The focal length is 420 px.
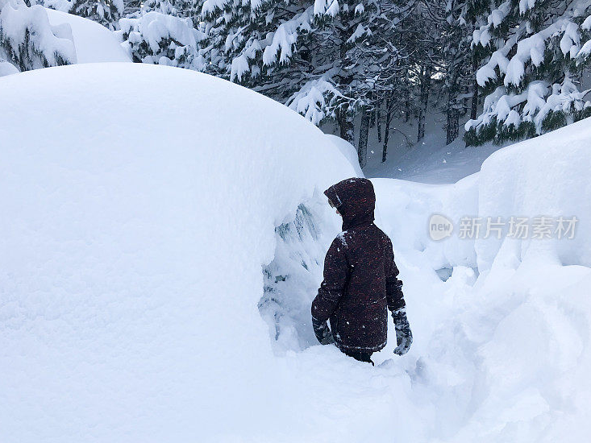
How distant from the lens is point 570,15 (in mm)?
8239

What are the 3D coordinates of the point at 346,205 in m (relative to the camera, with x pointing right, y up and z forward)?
(0.31, 0.09, 2.55)

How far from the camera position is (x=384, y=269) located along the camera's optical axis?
2711 mm

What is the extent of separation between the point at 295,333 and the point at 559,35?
8360 millimetres

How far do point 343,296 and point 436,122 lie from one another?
20694 mm

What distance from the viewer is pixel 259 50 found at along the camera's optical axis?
10535 millimetres

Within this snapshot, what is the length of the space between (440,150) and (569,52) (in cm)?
762

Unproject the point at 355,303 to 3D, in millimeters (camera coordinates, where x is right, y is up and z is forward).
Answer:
(369, -508, 2606)

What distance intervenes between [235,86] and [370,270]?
1.83m

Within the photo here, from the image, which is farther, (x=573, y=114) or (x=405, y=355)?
(x=573, y=114)

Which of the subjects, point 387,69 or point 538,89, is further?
point 387,69

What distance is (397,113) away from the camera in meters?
21.8

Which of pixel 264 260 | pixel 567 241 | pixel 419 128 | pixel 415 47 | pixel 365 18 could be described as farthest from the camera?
pixel 419 128

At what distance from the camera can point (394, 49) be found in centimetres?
1133

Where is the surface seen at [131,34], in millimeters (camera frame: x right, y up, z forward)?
(-5139, 5877, 13176)

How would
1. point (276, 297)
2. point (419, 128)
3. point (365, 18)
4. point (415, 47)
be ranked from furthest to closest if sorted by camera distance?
point (419, 128) → point (415, 47) → point (365, 18) → point (276, 297)

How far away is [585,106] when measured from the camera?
302 inches

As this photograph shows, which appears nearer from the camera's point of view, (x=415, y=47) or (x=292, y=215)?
(x=292, y=215)

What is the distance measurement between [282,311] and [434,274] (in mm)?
3133

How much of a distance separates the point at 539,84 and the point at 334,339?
8.30 meters

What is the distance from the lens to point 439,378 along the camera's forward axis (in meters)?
2.91

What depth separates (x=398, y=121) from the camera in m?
23.1

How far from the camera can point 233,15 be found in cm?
1058
